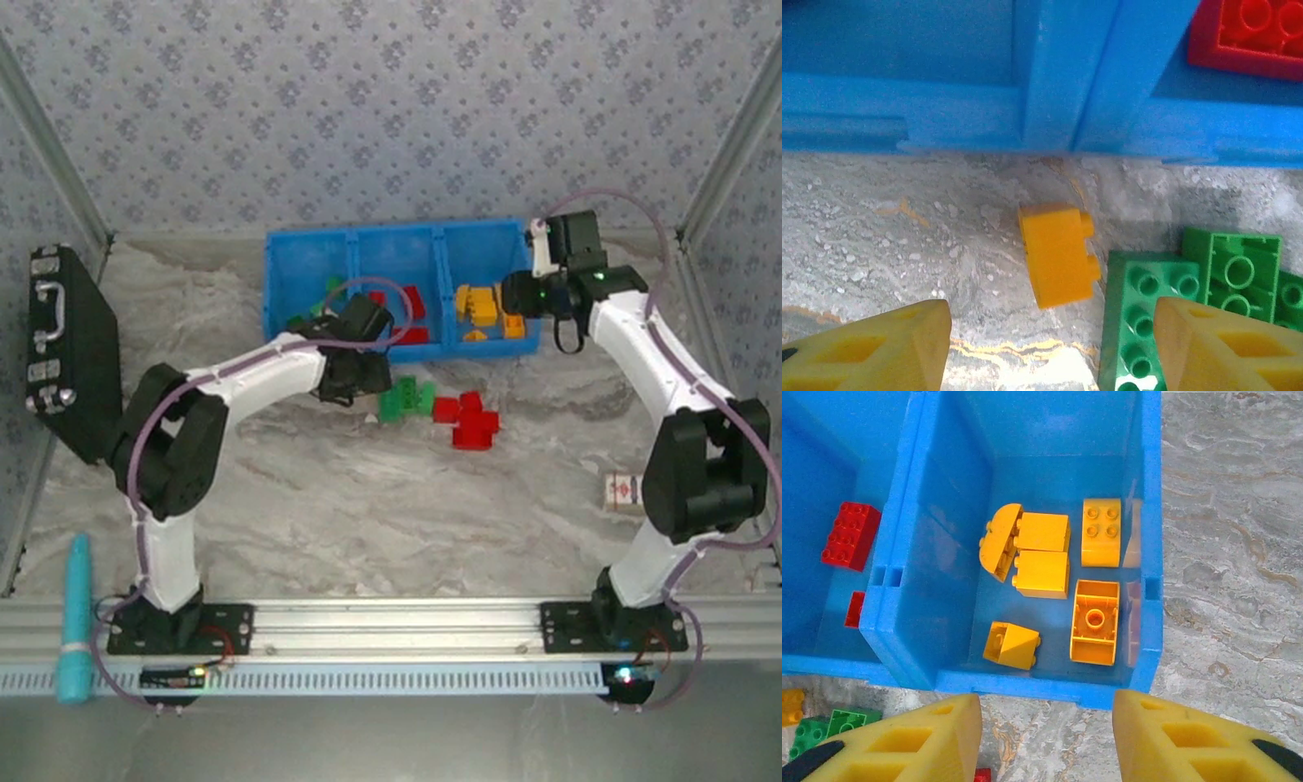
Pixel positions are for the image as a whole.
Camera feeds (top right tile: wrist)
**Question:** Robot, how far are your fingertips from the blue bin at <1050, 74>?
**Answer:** 0.066 metres.

